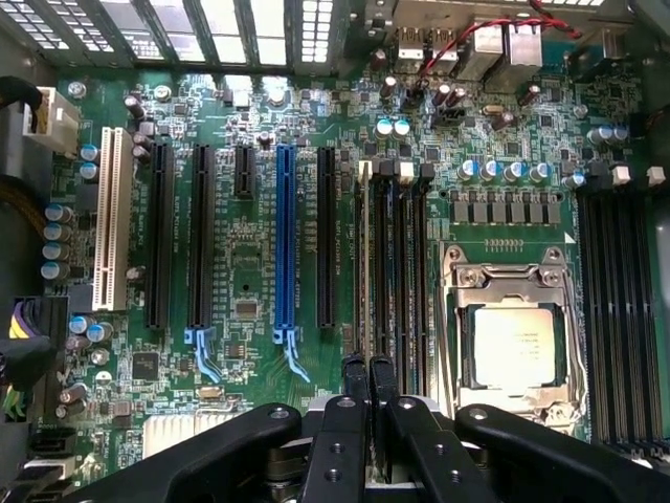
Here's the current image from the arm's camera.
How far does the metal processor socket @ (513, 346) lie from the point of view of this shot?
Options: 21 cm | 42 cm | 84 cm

21 cm

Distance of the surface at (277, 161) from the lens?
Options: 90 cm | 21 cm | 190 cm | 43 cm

21 cm

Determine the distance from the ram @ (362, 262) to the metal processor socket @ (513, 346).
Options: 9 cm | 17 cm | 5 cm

9 cm

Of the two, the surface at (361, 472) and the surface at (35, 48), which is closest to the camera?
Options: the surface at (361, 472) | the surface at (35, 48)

the surface at (361, 472)

